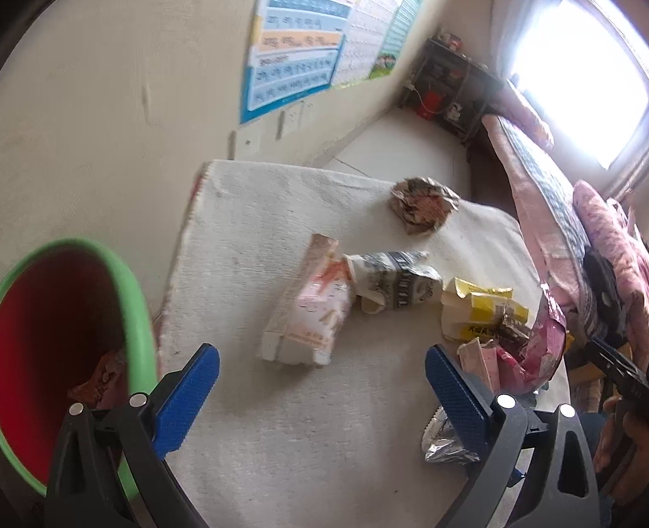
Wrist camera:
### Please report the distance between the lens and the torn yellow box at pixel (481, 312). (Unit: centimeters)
20.0

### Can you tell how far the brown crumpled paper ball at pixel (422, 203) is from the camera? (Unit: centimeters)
25.9

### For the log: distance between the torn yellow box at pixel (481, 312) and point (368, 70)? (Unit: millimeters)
1053

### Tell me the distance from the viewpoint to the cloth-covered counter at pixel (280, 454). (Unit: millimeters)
141

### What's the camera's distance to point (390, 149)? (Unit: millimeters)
1334

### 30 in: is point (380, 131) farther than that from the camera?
yes

